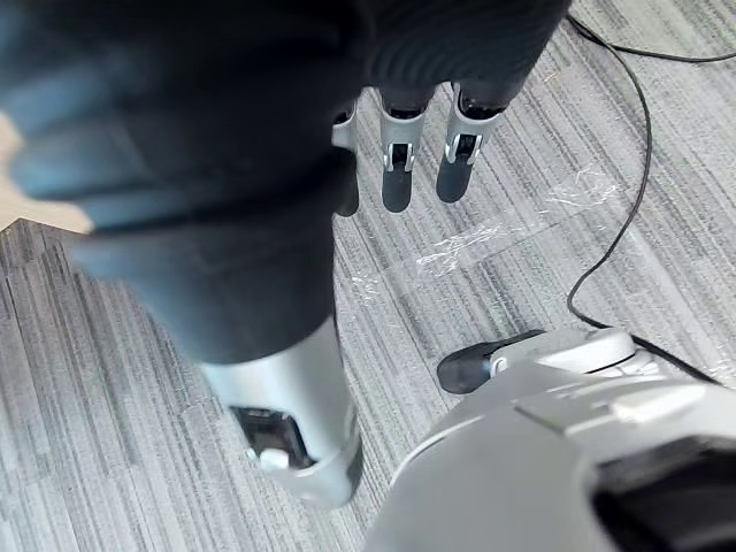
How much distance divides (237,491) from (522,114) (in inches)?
31.94

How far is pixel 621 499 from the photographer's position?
96 millimetres

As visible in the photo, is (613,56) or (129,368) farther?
(129,368)

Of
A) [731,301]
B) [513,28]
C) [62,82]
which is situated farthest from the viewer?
[731,301]

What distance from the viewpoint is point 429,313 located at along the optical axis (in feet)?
1.86

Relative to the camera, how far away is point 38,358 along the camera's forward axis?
809mm

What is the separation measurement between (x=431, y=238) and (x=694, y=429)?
0.49m

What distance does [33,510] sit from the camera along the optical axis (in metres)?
0.77

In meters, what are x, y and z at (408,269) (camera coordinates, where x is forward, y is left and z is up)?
(0.586, -0.086, 0.033)

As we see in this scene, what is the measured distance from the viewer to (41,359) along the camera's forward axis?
2.643 ft

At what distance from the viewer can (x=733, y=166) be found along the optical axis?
0.47m

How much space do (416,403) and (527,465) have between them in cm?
46.9

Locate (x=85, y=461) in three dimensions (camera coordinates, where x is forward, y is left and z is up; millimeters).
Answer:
(737, 578, -367)

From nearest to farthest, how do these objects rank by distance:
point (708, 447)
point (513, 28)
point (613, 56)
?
point (513, 28), point (708, 447), point (613, 56)

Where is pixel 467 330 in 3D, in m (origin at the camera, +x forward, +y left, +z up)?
(0.549, -0.173, -0.065)

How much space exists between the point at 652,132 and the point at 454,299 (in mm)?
374

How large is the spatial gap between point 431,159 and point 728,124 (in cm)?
41.7

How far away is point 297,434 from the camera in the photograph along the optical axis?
0.213 feet

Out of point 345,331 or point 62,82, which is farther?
point 345,331

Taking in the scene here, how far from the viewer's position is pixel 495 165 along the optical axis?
22.23 inches

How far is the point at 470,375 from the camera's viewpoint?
49.1 centimetres

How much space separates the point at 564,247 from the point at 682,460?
0.49 meters

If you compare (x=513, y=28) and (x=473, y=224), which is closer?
(x=513, y=28)
